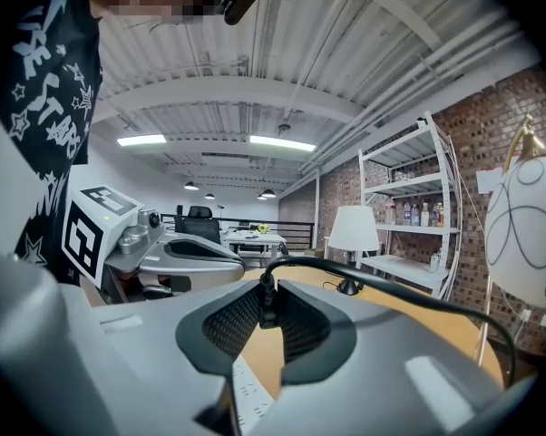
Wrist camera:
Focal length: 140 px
How far is the black plug at (266,305) from where the picture was taken?
Answer: Estimated at 0.09 m.
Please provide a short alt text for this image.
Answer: A wide-angle view from a gripper holding a black cable above a table in a workshop-like room.
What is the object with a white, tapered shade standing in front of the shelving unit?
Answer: It is a table lamp.
How much distance separates the camera from the surface at (334,101)?
Answer: Somewhere near 1.38 m.
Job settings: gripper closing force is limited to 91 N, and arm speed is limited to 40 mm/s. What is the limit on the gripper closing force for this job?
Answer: The gripper closing force is limited to 91 N.
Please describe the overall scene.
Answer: The view shows a grey gripper with dark textured fingers above a wooden-coloured table, with a black cable held between the fingers. Beyond it are a lamp, a shelving unit against a brick wall, and an office area with a black chair. A person in a black patterned garment stands at the left, beneath a white ceiling with bright lights.
